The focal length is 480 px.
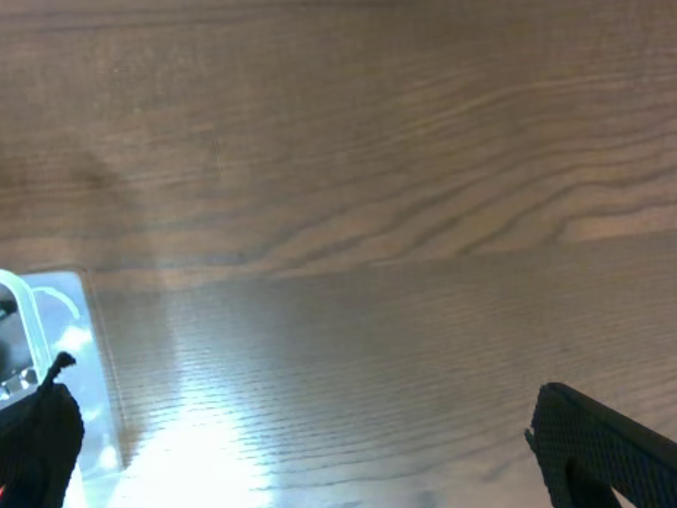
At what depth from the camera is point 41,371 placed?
0.335 meters

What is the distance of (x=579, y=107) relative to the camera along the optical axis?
37.0cm

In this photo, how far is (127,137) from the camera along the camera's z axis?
1.093 feet

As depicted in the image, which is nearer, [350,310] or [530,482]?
[350,310]

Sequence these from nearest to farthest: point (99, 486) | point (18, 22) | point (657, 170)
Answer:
point (18, 22)
point (99, 486)
point (657, 170)

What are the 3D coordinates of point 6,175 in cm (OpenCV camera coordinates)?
(-24.2, -5.7, 32.5)

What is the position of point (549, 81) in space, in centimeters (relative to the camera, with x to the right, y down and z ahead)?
(15.8, -13.0, 36.6)

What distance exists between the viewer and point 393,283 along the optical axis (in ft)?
1.187

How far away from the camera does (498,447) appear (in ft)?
1.245

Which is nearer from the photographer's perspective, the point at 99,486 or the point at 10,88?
the point at 10,88

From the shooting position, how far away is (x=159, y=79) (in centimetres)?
33.3

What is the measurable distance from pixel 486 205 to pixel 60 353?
0.337 meters

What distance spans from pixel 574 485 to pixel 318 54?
0.324 m

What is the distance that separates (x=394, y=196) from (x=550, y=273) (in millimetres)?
135

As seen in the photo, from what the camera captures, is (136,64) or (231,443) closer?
(136,64)

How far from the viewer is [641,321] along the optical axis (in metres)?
0.386

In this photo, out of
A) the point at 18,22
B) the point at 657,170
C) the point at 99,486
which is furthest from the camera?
the point at 657,170

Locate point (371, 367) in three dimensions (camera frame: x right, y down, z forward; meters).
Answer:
(0.024, 0.086, 0.364)

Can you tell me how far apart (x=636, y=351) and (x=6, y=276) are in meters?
0.484

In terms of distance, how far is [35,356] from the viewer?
0.334 meters

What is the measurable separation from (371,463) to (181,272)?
0.206 meters

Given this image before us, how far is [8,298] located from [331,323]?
0.791 feet

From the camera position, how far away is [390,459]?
0.370 meters
